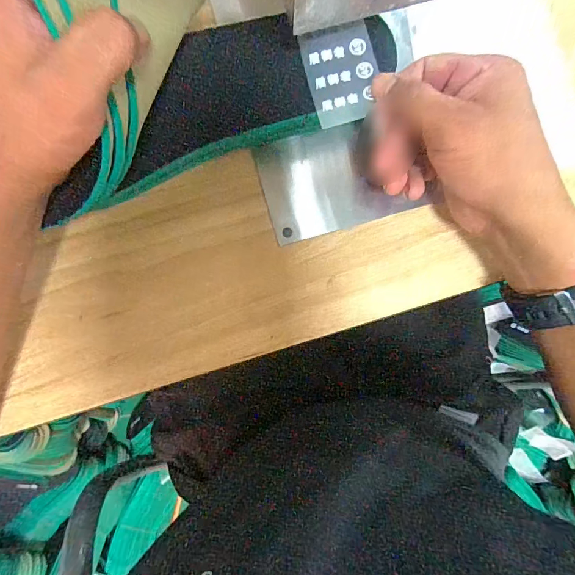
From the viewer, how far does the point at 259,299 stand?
0.869ft

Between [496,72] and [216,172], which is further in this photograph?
[216,172]

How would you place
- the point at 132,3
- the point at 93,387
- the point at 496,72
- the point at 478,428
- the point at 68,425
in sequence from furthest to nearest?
1. the point at 68,425
2. the point at 478,428
3. the point at 93,387
4. the point at 496,72
5. the point at 132,3

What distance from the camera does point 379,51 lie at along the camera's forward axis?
23.9cm

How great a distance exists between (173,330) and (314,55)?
0.200 metres

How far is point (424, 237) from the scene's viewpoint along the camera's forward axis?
270mm

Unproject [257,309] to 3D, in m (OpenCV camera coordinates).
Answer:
(-0.021, 0.015, 0.264)

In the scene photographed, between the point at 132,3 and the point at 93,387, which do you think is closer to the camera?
the point at 132,3

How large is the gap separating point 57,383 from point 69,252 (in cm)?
8.9

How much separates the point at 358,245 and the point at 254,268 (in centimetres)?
7.5

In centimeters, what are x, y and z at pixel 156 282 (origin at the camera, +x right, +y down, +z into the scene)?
(-9.1, -0.3, 26.4)

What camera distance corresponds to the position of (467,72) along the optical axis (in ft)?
0.682

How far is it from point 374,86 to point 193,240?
0.496 feet

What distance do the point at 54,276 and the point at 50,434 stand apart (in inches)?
23.35

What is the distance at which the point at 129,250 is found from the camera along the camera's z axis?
0.266m

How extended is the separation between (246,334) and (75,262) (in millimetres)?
128

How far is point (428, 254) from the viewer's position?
269mm

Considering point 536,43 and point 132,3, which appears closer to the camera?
point 132,3

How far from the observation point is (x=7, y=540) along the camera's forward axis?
2.478 feet

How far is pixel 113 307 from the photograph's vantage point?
0.861ft

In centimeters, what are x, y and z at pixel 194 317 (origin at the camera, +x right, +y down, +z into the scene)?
(-6.4, 2.1, 26.2)

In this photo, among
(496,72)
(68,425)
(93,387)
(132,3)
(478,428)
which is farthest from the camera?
(68,425)

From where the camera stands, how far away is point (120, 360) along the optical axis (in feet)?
0.853
